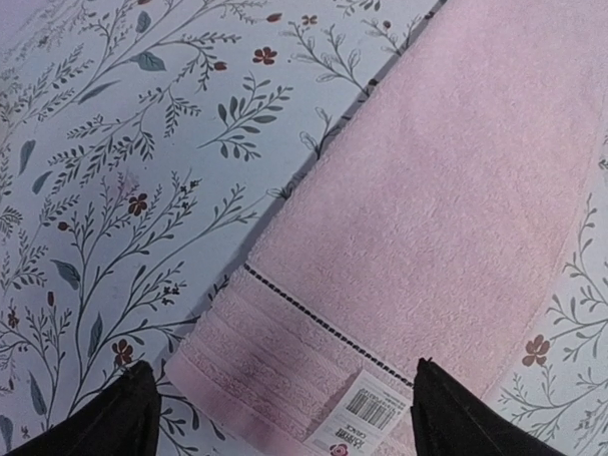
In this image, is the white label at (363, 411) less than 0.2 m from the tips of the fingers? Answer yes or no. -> yes
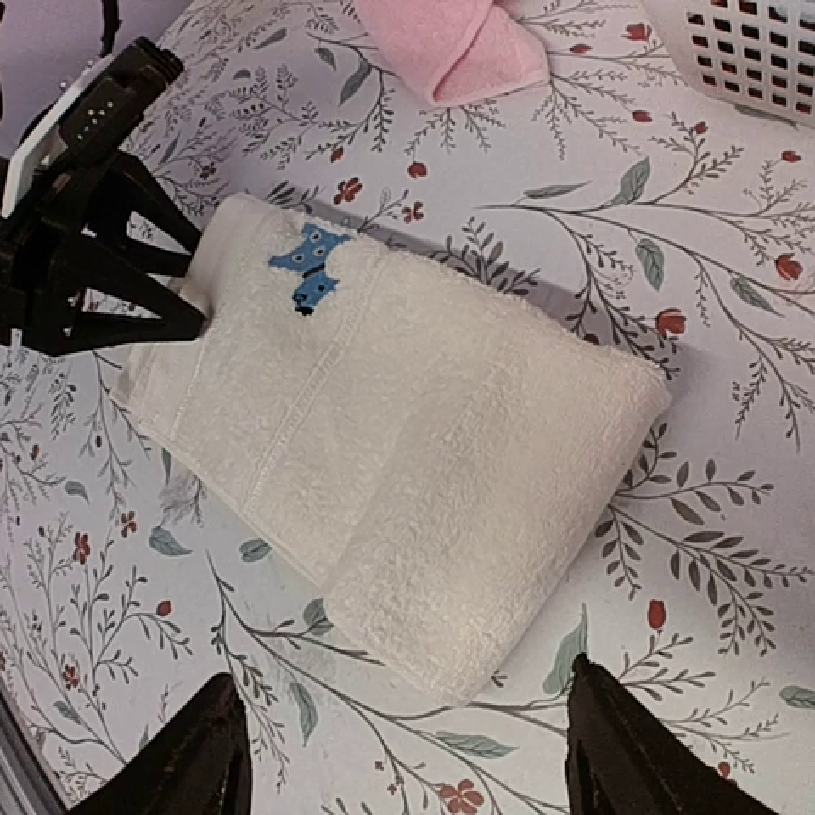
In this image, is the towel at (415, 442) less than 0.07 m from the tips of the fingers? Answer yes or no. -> no
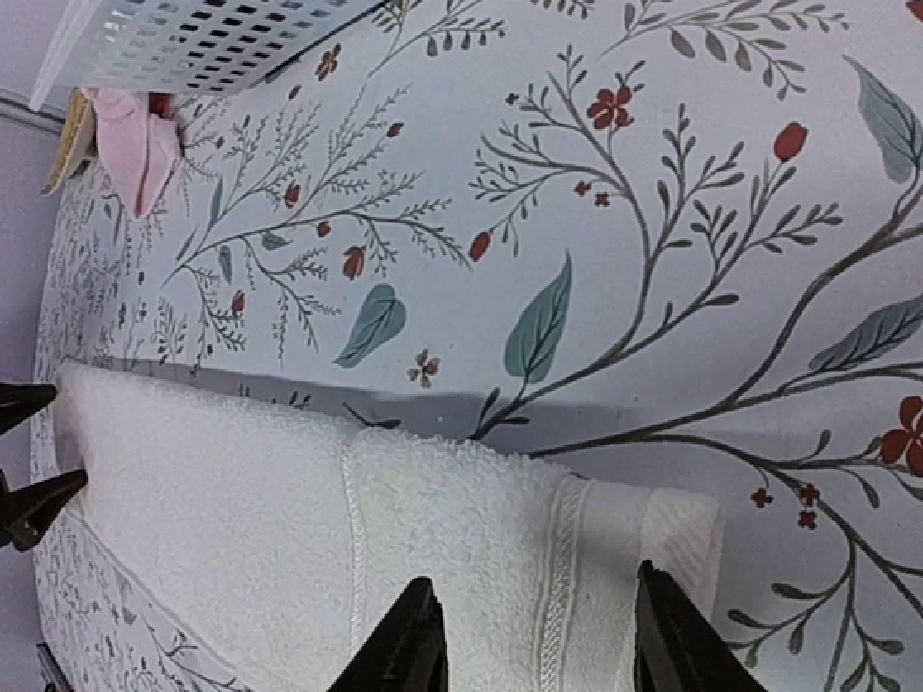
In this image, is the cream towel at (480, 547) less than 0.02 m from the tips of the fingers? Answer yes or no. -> no
